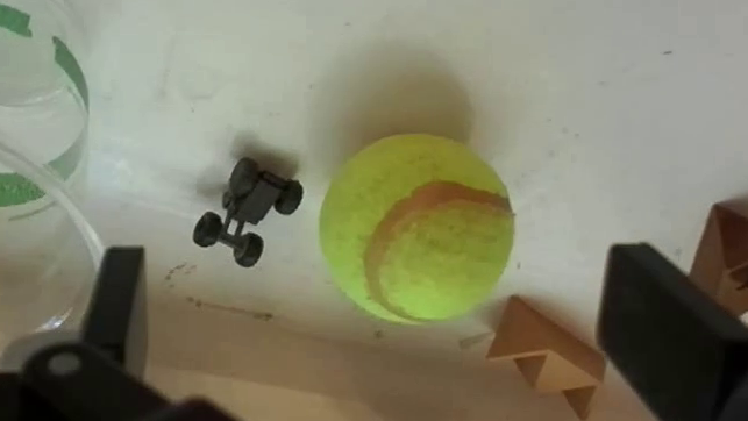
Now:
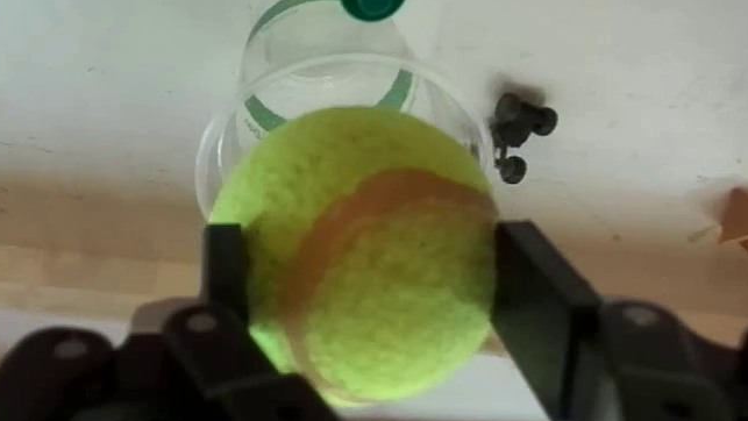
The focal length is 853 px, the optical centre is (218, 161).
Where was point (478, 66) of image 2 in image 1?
[214, 121]
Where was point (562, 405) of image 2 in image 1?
on the gripper
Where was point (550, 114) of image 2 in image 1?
[295, 189]
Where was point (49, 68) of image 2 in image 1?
out of view
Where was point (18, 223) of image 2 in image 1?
out of view
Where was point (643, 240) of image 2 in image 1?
[409, 339]
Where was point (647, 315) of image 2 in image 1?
on the gripper
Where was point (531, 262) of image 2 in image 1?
on the gripper
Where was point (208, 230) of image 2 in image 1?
on the gripper
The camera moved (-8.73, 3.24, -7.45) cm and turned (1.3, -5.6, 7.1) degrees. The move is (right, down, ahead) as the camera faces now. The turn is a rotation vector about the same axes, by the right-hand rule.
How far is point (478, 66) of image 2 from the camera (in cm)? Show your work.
In image 1: (214, 121)
Lens distortion: small
Corrected for the turn = (214, 121) rotated by (-1.3, 5.6, -7.1) degrees = (294, 136)
Disparity in x = 294 - 478 = -184 px
Pixels from centre = 294 - 218 = 76 px
Depth = (focal length * move right - pixels from centre * move ahead) / disparity = (853 * (-8.73) - 76 * (-7.45)) / (-184) = (-7446.69 - (-566.2)) / (-184) = -6880.49 / (-184) = 37.4 cm
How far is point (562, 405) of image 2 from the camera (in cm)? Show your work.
In image 1: it moves with the camera, so can't triangulate
Depth: about 13.6 cm
